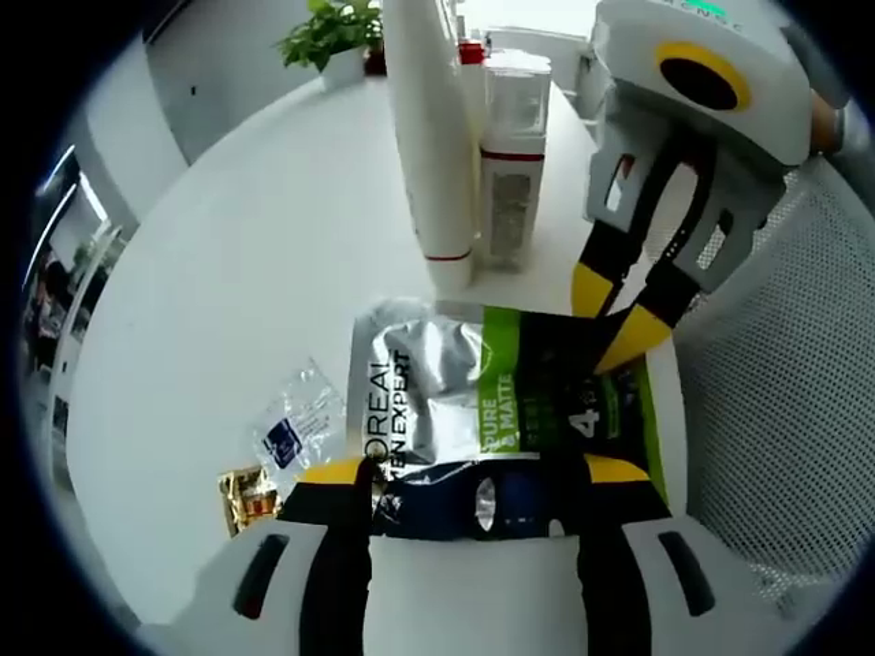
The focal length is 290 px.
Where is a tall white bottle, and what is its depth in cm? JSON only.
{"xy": [432, 133], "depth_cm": 7.9}
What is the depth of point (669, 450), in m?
0.119
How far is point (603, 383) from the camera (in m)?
0.135
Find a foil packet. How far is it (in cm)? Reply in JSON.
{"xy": [457, 381], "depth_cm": 13.6}
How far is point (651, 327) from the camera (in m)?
0.105
